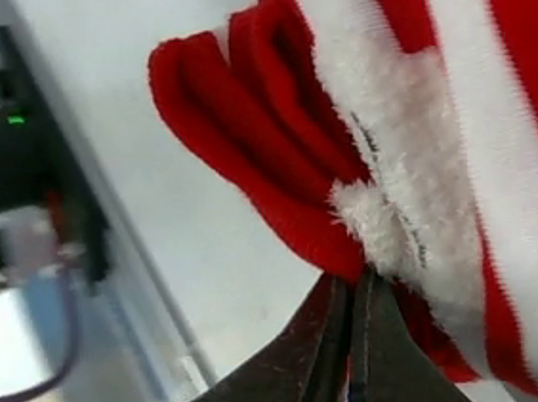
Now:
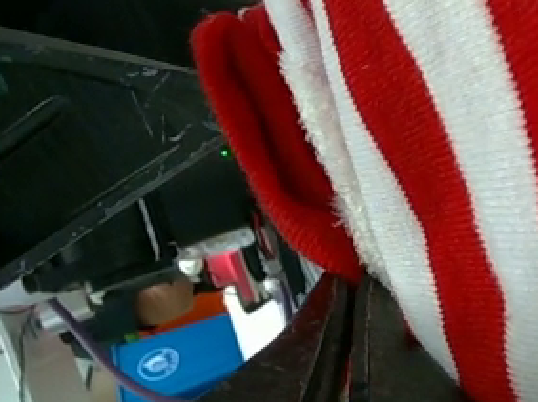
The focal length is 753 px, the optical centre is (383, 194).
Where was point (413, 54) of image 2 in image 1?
out of view
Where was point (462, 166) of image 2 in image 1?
out of view
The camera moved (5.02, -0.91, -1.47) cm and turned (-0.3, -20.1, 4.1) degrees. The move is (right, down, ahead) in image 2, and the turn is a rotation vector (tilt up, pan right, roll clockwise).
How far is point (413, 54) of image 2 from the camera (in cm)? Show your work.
In image 1: out of view, so can't triangulate
Depth: about 8.7 cm
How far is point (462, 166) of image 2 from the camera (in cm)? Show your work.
In image 1: out of view, so can't triangulate
Depth: about 8.5 cm
